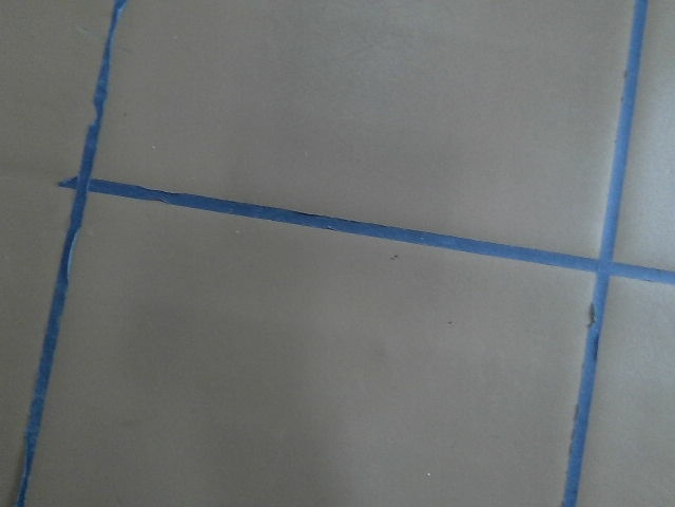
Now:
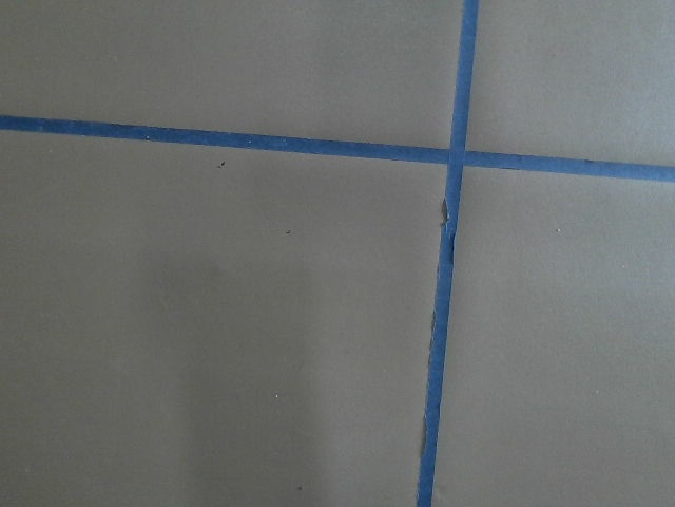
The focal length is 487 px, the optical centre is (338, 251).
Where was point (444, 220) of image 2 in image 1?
[591, 322]
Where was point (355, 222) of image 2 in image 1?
[512, 318]
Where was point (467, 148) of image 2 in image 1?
[614, 260]
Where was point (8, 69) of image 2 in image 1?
[205, 154]
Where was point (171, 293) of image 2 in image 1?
[338, 370]
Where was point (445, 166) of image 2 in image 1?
[594, 274]
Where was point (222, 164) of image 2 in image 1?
[394, 256]
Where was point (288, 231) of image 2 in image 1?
[450, 322]
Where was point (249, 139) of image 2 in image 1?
[421, 236]
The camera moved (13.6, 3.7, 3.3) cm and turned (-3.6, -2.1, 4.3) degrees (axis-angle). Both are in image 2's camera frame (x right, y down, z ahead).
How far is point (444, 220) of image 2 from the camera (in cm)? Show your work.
Match in image 1: (591, 322)
Lens distortion: small
With the camera's turn undone = (591, 322) rotated by (3.6, 2.1, -4.3) degrees = (616, 272)
Shift in x = 616 - 444 = 172 px
Pixels from centre = 616 - 338 = 278 px
Depth = (focal length * move right - pixels from centre * move ahead) / shift = (487 * 13.6 - 278 * 3.3) / 172 = (6623.2 - 917.4) / 172 = 5705.8 / 172 = 33.2 cm
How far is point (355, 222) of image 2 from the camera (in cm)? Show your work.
Match in image 1: (512, 318)
Lens distortion: small
With the camera's turn undone = (512, 318) rotated by (3.6, 2.1, -4.3) degrees = (535, 274)
Shift in x = 535 - 355 = 180 px
Pixels from centre = 535 - 338 = 197 px
Depth = (focal length * move right - pixels from centre * move ahead) / shift = (487 * 13.6 - 197 * 3.3) / 180 = (6623.2 - 650.1) / 180 = 5973.1 / 180 = 33.2 cm
